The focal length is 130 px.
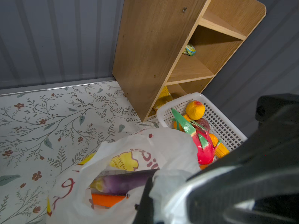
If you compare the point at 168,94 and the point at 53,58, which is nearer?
the point at 53,58

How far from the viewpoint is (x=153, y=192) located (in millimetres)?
76

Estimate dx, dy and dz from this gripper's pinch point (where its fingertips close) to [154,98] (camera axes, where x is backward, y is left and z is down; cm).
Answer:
(-28.3, -1.3, -8.9)

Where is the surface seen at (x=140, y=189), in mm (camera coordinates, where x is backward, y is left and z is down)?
(-134, 9, 77)

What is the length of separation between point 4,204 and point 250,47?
0.78 meters

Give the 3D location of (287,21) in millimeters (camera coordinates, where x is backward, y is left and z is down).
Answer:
(-374, -423, -259)

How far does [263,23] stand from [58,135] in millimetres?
715

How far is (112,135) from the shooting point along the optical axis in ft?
1.27

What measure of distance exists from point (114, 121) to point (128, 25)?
28.9 cm

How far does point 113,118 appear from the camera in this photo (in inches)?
16.78

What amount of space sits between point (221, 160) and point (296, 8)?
1.901ft

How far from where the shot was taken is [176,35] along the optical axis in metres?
0.27

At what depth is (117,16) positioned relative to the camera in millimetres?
406

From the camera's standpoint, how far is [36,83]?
42.2 cm

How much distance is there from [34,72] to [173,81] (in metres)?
0.42

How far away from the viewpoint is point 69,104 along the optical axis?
40.1 centimetres

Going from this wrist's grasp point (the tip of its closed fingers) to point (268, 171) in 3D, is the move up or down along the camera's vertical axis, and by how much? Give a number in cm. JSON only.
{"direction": "up", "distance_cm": 3.0}

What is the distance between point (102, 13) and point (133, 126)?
33.6 cm

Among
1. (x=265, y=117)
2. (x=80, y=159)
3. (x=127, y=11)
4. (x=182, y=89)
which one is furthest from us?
(x=182, y=89)

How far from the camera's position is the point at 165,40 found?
0.982 ft

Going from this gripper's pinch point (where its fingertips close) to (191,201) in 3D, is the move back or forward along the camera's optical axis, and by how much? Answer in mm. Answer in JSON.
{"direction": "back", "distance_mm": 41}

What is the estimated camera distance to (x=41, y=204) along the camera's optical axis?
255 mm

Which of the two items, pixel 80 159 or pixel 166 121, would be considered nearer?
pixel 80 159

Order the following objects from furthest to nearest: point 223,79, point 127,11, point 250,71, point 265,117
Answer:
point 223,79
point 250,71
point 127,11
point 265,117

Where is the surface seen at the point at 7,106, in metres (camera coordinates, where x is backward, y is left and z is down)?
(-0.338, 0.370, -0.013)

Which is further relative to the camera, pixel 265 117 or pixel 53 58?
pixel 53 58

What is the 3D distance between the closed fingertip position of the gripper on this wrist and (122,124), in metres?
0.34
